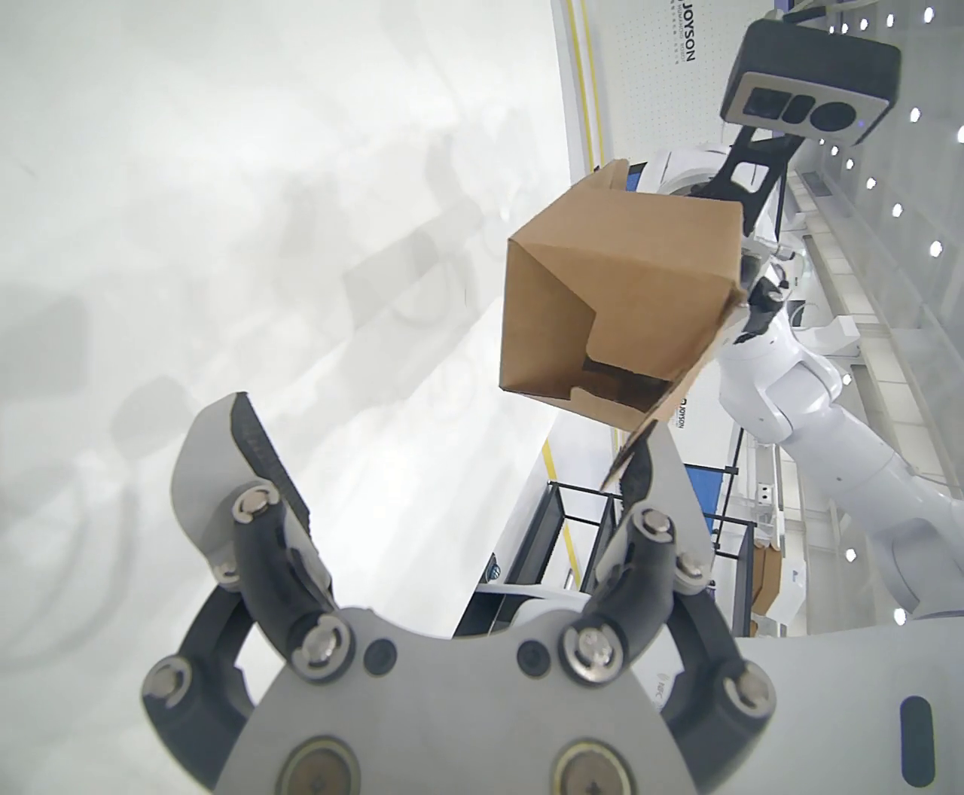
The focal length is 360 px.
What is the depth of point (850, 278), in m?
4.527
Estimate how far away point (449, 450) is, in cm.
33.5
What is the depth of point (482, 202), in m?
0.333
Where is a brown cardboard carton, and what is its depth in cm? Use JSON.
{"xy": [623, 288], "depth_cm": 12.6}
